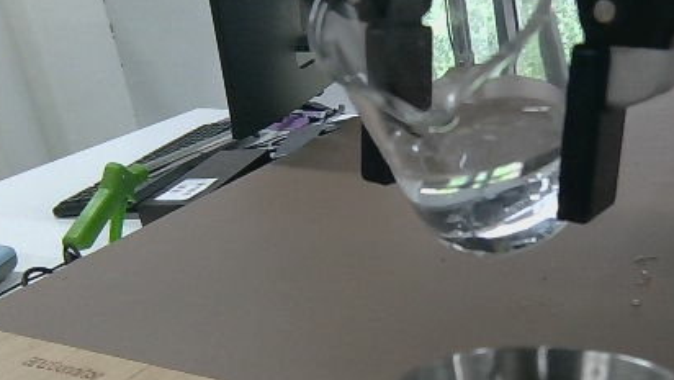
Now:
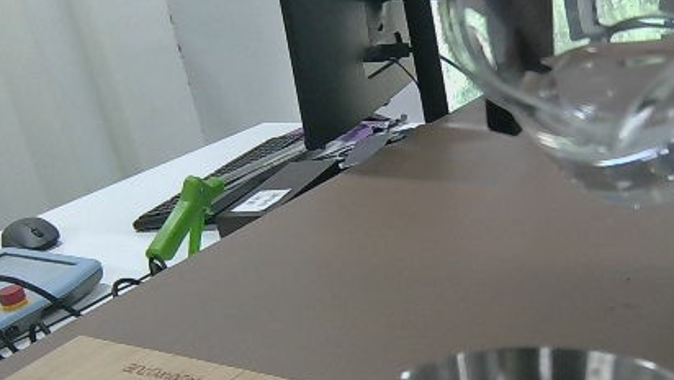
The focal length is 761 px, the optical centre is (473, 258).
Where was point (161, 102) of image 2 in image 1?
[91, 83]
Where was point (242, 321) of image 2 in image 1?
[154, 314]
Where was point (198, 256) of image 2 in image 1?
[113, 246]
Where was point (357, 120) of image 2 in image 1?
[291, 108]
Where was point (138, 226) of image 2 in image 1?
[58, 213]
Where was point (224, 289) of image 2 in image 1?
[138, 280]
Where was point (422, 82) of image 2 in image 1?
hidden
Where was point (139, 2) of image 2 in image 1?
out of view
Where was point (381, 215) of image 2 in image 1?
[306, 208]
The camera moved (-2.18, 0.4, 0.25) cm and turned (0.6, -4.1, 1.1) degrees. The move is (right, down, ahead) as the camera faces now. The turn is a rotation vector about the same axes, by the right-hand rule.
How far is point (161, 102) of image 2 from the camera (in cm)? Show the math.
In image 1: (91, 83)
Lens distortion: small
With the camera's turn undone = (91, 83) rotated by (-0.6, 4.1, -1.1) degrees = (155, 103)
Shift in x = 155 - 161 = -6 px, too small to triangulate
Depth by eye ≈ 236.8 cm
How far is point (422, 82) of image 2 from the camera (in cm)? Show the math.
In image 1: hidden, so can't triangulate
Depth by eye ≈ 117.4 cm
